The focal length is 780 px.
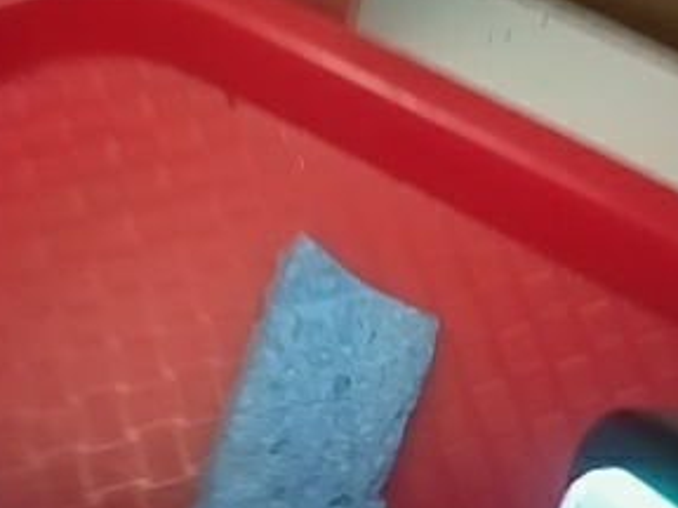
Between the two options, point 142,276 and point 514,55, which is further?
point 514,55

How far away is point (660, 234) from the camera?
14.0 cm

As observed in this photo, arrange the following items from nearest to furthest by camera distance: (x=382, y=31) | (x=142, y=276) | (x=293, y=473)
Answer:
(x=293, y=473)
(x=142, y=276)
(x=382, y=31)

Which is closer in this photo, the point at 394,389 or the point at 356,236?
the point at 394,389

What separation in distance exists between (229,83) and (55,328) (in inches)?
2.27

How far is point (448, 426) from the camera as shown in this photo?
13.8cm

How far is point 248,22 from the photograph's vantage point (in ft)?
0.465

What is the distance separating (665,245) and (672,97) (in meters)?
0.046

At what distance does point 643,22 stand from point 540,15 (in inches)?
0.87

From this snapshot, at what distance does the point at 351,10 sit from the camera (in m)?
0.140

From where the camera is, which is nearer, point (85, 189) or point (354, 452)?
point (354, 452)

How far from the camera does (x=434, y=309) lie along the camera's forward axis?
144 millimetres

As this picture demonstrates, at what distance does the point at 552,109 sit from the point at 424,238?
0.139 ft

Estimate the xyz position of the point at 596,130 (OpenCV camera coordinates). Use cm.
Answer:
(5.3, -2.5, 16.5)

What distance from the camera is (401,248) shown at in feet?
0.485

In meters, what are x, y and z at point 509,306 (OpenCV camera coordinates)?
(0.031, 0.010, 0.147)

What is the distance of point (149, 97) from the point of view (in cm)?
15.1

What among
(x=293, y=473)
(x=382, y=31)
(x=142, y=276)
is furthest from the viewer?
(x=382, y=31)

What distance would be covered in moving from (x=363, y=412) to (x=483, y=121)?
5.7 centimetres

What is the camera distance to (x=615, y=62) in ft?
0.560

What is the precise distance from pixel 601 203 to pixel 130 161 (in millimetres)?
86

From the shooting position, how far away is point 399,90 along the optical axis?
141mm

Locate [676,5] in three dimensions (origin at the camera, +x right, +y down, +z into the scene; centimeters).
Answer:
(7.1, -5.2, 16.5)
